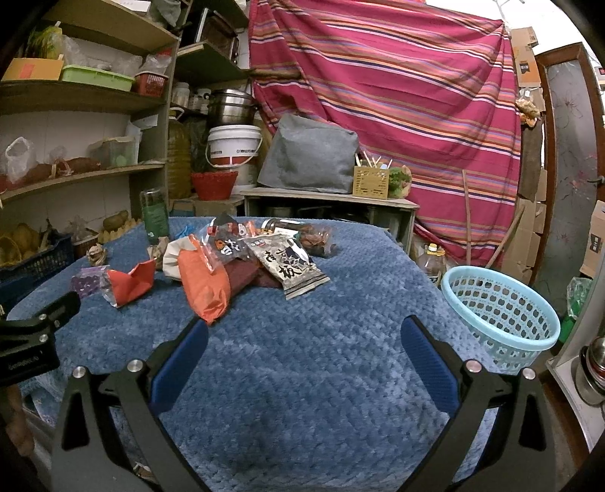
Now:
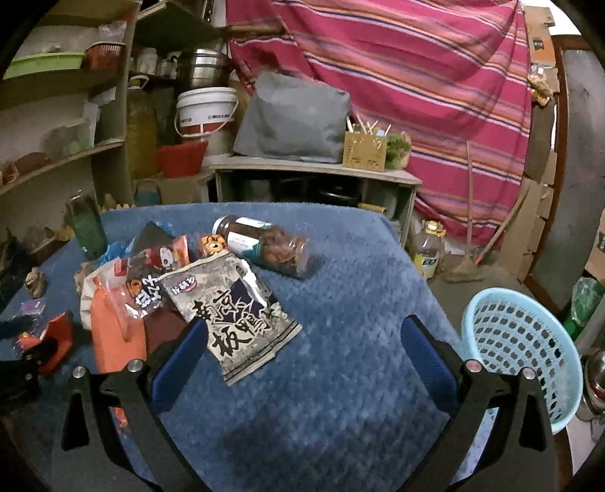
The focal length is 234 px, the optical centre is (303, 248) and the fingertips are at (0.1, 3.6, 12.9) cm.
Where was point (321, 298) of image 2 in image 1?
[342, 264]
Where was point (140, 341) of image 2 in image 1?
[224, 275]
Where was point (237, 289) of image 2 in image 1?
[289, 251]
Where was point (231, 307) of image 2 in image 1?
[287, 258]
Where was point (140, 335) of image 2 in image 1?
[223, 271]
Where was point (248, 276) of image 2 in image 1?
[294, 246]
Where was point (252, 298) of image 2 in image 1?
[298, 257]
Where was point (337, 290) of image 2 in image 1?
[353, 261]
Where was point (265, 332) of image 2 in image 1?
[309, 271]
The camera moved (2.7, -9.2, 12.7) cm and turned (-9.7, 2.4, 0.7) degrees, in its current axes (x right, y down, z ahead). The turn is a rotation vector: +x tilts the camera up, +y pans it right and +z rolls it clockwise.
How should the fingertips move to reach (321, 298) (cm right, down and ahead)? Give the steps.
Match in image 1: (342, 264)
Lens distortion: small
With the camera's turn undone = (342, 264) rotated by (9.7, -2.4, -0.7) degrees = (332, 224)
Parallax in y = 224 − 298 = -74 px
Pixels from centre = 224 − 248 = -24 px
Depth = (focal length × move down − pixels from centre × move ahead) / parallax = (234 × (-9.2) − (-24) × 12.7) / (-74) = (-2152.8 − (-304.8)) / (-74) = -1848 / (-74) = 25.0 cm
Right of the camera = (x − centre x) × depth / focal length = (321 − 303) × 25.0 / 234 = 1.9 cm
Down from the camera = (y − centre y) × depth / focal length = (298 − 248) × 25.0 / 234 = 5.3 cm
From the fingertips = (right, down, depth) − fingertips = (1.9, 5.3, 25.0) − (0.1, 3.6, 12.9) = (1.8, 1.7, 12.1) cm
Is that point where the fingertips would close? no
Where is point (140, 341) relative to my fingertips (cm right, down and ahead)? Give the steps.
Match in image 1: (224, 275)
Lens distortion: too large to triangulate
Estimated depth ≈ 15.1 cm
Right of the camera ≈ -13.8 cm
Down from the camera ≈ 7.9 cm
From the fingertips = (right, down, depth) − fingertips = (-13.8, 7.9, 15.1) − (0.1, 3.6, 12.9) = (-13.9, 4.3, 2.2) cm
Is that point where the fingertips would close? no
